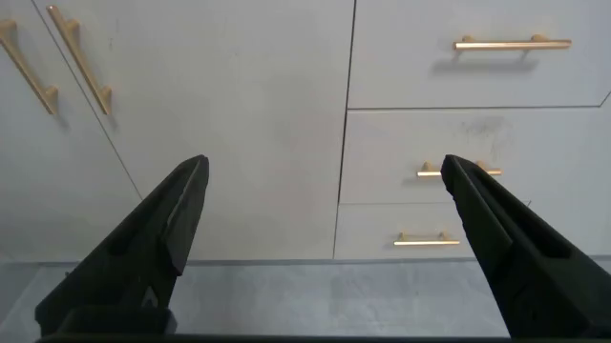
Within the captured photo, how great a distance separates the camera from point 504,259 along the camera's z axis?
9.8 cm

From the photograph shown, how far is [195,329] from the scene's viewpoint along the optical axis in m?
0.675

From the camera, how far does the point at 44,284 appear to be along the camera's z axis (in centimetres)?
79.6

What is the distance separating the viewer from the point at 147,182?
26.49 inches
